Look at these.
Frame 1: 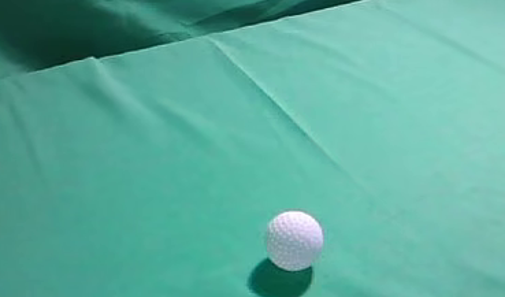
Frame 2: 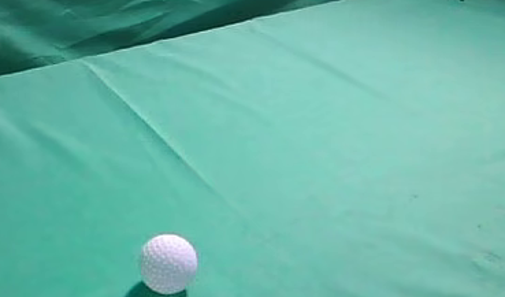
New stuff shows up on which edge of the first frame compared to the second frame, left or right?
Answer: Left.
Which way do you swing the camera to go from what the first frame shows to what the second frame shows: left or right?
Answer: Right.
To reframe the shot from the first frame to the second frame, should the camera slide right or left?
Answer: Right.
